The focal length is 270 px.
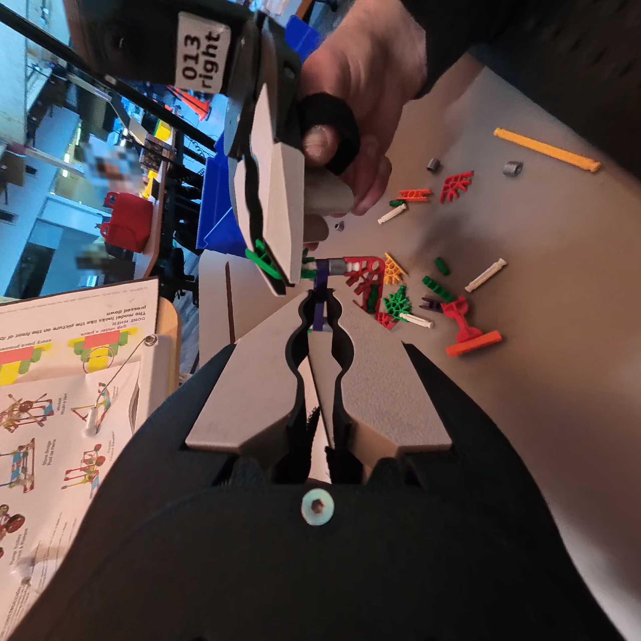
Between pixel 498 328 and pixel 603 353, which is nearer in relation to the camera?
pixel 603 353

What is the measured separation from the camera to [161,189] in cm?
234.8

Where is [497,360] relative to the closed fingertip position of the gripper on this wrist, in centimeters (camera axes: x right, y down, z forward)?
(13.1, 4.5, 4.7)

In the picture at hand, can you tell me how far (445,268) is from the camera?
0.235 metres

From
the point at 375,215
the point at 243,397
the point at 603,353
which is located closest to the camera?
the point at 243,397

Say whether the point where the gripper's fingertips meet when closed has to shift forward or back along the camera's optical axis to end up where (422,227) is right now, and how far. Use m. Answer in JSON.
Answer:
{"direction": "forward", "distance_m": 0.115}

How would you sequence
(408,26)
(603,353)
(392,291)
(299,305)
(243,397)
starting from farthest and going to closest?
(392,291), (408,26), (603,353), (299,305), (243,397)

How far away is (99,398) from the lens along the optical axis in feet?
0.770

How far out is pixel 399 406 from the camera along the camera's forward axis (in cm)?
7.2

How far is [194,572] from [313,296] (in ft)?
0.349

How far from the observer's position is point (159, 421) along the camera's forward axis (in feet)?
0.226

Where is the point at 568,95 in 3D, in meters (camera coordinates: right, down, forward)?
(0.171, -0.155, 0.186)

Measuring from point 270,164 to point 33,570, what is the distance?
0.313 metres

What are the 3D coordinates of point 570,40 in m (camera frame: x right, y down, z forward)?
(0.172, -0.192, 0.185)

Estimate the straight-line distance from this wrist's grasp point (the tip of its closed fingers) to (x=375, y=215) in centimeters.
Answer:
20.6

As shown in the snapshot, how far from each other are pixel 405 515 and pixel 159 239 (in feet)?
8.112

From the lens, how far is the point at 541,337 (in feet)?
0.600

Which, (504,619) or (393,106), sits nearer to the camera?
(504,619)

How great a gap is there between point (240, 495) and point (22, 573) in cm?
27.9

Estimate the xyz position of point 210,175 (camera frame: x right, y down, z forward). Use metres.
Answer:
(-0.215, -0.283, 0.524)

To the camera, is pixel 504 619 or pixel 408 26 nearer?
pixel 504 619

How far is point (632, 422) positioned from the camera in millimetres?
148

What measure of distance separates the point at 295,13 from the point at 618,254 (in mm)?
1528

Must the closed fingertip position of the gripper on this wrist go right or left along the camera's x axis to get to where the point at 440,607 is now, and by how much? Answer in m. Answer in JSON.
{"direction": "right", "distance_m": 0.017}

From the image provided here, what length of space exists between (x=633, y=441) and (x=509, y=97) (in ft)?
0.879

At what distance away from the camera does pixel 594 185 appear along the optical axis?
17.8cm

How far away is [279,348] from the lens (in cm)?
9.3
